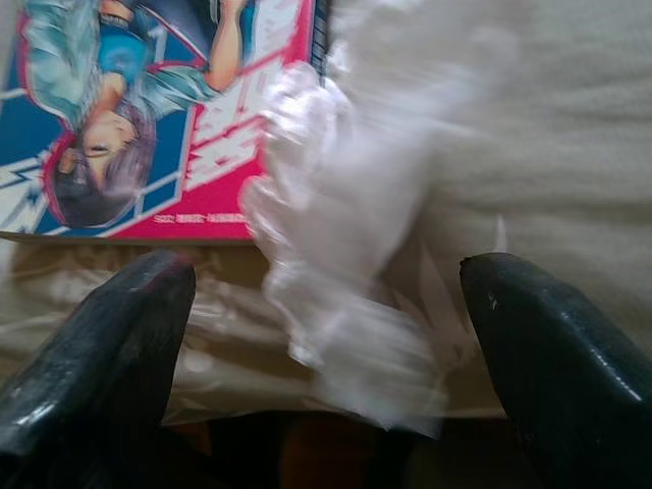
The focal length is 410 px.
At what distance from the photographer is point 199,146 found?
0.554 ft

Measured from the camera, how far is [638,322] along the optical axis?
5.00 inches

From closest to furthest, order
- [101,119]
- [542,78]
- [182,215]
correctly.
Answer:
[542,78] → [182,215] → [101,119]

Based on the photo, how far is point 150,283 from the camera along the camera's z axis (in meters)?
0.075

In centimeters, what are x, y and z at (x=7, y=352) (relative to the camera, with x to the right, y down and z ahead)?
(-16.2, 5.7, 20.7)

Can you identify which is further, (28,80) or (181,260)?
(28,80)

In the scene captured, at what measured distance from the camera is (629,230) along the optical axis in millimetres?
126

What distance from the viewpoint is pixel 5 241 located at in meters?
0.201

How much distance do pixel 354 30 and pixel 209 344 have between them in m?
0.144

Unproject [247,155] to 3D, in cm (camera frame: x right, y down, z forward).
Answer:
(-3.2, -3.4, 16.1)

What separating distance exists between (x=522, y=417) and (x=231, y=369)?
13.3 centimetres

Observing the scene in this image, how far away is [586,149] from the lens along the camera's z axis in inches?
5.16

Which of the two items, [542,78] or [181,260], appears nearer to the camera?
[181,260]

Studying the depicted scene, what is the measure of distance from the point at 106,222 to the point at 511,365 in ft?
0.548

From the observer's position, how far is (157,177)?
6.81 inches

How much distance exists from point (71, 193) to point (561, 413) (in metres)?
0.200

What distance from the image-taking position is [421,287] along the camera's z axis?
0.142 meters
